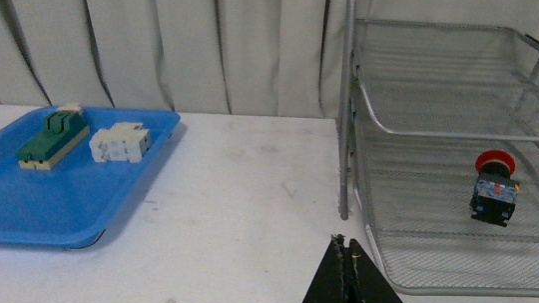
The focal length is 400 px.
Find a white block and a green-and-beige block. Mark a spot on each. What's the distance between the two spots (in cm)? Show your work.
White block: pixel (120, 143), depth: about 58.2 cm
Green-and-beige block: pixel (51, 136), depth: about 60.0 cm
Gap in the image plane: about 11.5 cm
Depth gap = 60.0 - 58.2 = 1.8 cm
Total distance = sqrt(gap in the image plane^2 + depth gap^2) = sqrt(11.5^2 + 1.8^2) = 11.6 cm
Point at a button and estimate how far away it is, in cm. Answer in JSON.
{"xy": [496, 189], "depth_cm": 38.7}
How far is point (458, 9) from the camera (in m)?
0.624
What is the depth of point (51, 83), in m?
0.704
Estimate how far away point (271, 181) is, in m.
0.567
